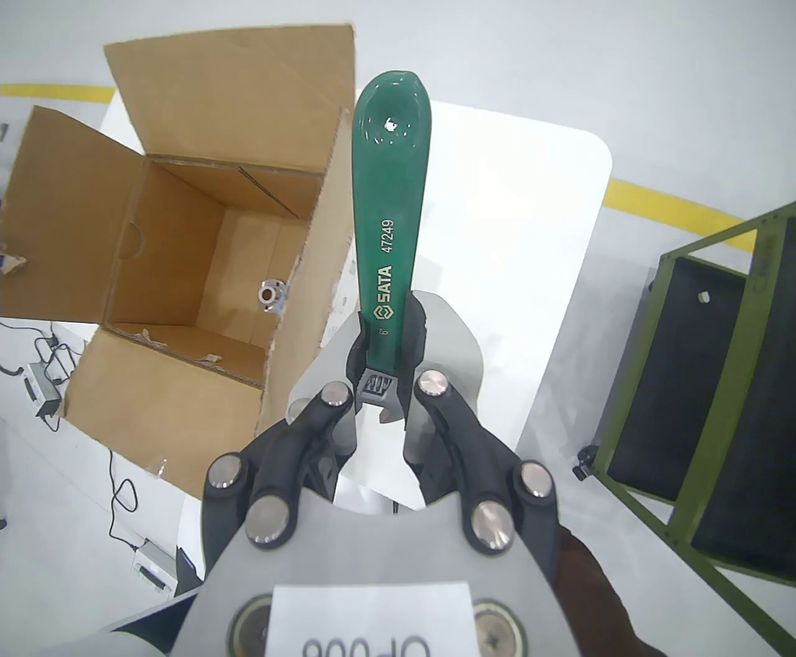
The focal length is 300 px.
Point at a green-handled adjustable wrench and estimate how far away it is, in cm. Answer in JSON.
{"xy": [388, 236], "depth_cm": 9.3}
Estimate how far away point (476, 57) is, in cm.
107.9
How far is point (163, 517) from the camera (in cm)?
116.0
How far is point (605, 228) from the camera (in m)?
0.969
